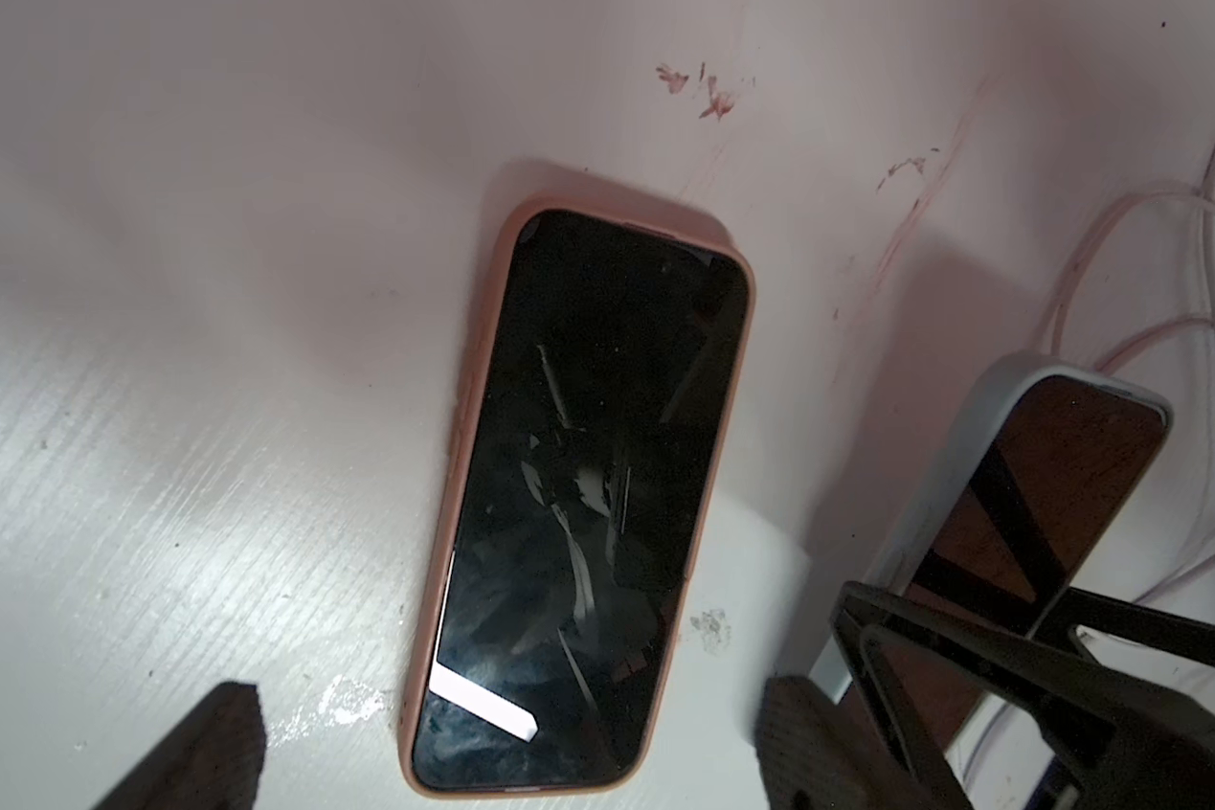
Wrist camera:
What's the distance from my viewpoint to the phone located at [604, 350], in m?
0.170 metres, roughly.
